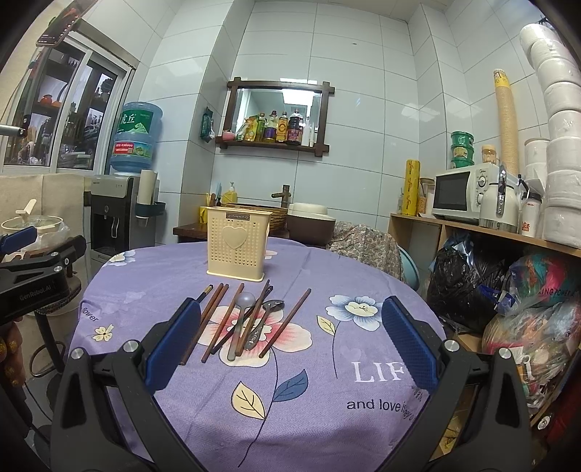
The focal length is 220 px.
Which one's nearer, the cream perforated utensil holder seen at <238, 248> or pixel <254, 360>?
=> Pixel <254, 360>
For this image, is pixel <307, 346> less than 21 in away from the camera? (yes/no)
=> Yes
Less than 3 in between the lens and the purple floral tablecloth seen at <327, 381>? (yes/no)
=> No
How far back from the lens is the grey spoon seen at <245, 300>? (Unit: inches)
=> 14.6 in
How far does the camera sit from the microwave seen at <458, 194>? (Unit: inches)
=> 32.8 in
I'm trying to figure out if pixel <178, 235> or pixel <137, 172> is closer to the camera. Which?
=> Pixel <137, 172>
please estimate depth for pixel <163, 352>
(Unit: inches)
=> 2.7 in
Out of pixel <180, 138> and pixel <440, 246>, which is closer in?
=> Pixel <440, 246>
